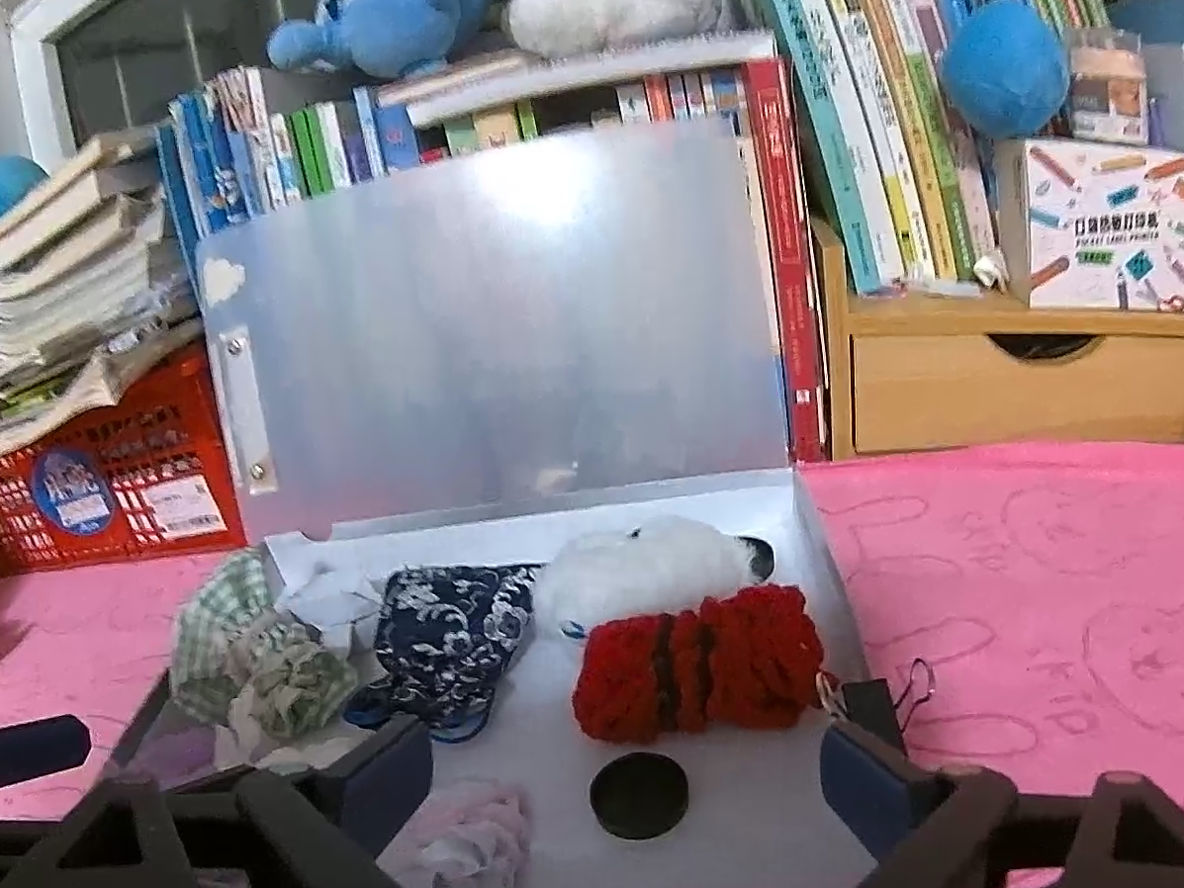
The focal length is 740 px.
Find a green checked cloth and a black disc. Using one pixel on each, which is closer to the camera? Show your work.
Green checked cloth: pixel (245, 654), depth ≈ 28.4 cm
Black disc: pixel (639, 794), depth ≈ 24.2 cm
Compare the depths: 24.2 < 28.4
Answer: black disc
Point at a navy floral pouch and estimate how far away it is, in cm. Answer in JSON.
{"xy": [454, 635], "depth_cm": 29.2}
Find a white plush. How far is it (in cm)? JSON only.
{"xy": [643, 557], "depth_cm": 30.3}
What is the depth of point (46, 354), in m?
0.32
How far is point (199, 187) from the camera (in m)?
0.35
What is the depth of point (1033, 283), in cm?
35.0
